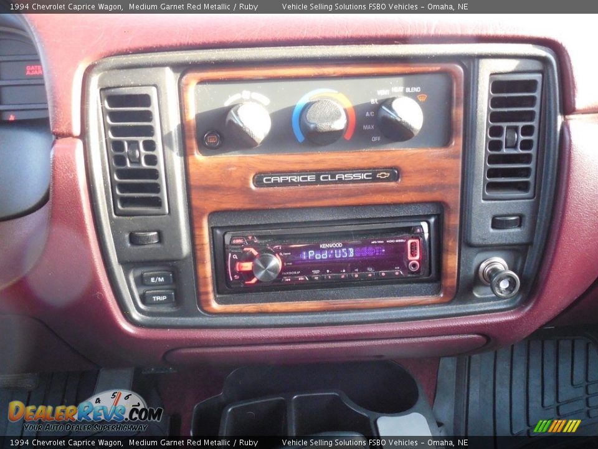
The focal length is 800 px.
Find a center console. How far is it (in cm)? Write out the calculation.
Location: (322, 183)
Edge pixels: (94, 190), (554, 171)
Apparent span = sqrt((554 - 94)^2 + (190 - 171)^2) = 460 px
Physical span: about 40.6 cm
Depth = focal length * physical span / apparent span = 800 * 40.6 / 460 = 70.6 cm
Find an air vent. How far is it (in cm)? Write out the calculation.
Location: (134, 150)
Edge pixels: (126, 88), (142, 214)
Apparent span = sqrt((142 - 126)^2 + (214 - 88)^2) = 127 px
Physical span: about 10.9 cm
Depth = focal length * physical span / apparent span = 800 * 10.9 / 127 = 68.7 cm
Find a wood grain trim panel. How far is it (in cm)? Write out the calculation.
Location: (243, 193)
Edge pixels: (190, 183), (460, 181)
Apparent span = sqrt((460 - 190)^2 + (183 - 181)^2) = 270 px
Physical span: about 23.7 cm
Depth = focal length * physical span / apparent span = 800 * 23.7 / 270 = 70.2 cm
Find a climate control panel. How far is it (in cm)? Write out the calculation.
Location: (322, 113)
Edge pixels: (195, 118), (450, 109)
Apparent span = sqrt((450 - 195)^2 + (118 - 109)^2) = 255 px
Physical span: about 21.9 cm
Depth = focal length * physical span / apparent span = 800 * 21.9 / 255 = 68.7 cm
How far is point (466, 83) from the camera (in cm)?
69.5
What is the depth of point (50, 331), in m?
0.780
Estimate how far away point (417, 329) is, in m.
0.765
